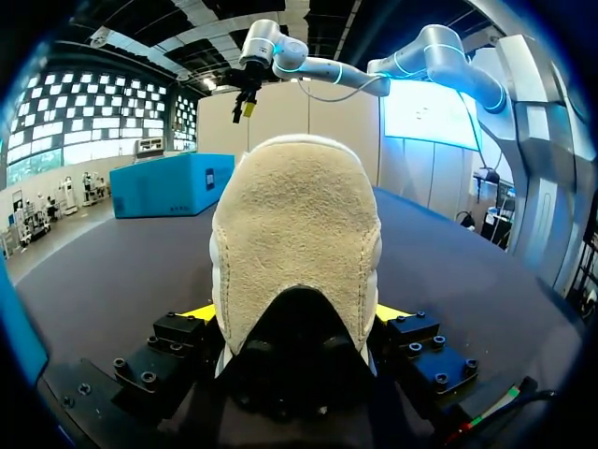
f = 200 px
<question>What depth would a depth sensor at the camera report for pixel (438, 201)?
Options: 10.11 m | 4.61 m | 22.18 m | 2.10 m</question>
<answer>2.10 m</answer>
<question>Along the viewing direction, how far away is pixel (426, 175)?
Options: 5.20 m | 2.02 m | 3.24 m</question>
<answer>2.02 m</answer>
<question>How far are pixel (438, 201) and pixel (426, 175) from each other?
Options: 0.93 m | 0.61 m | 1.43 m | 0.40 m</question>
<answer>0.40 m</answer>
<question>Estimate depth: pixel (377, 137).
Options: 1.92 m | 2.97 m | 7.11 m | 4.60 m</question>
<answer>1.92 m</answer>
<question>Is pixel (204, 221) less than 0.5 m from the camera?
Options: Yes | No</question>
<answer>Yes</answer>
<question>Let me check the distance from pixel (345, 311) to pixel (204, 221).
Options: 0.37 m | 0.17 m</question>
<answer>0.37 m</answer>
